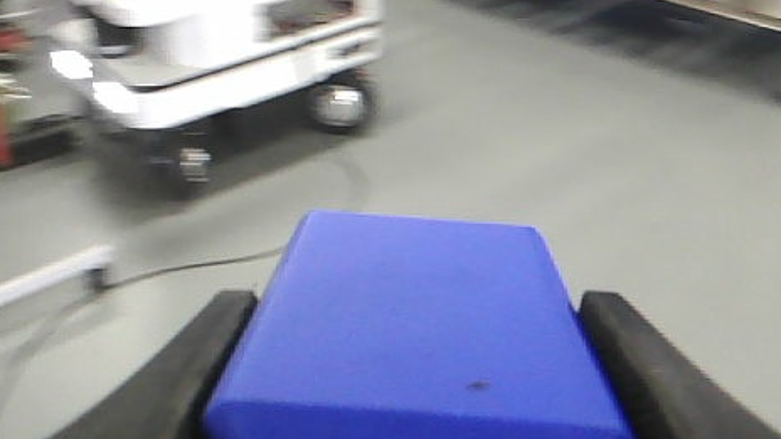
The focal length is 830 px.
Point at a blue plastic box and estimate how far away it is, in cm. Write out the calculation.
Location: (413, 416)
Edge pixels: (214, 394), (613, 394)
Span in the image = 613 - 214 = 399 px
Physical span ~ 4.5 cm
Distance from the camera = focal length * physical span / span in the image = 830 * 4.5 / 399 = 9.4 cm
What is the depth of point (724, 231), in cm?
195.0
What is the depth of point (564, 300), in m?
0.121
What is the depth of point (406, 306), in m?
0.111
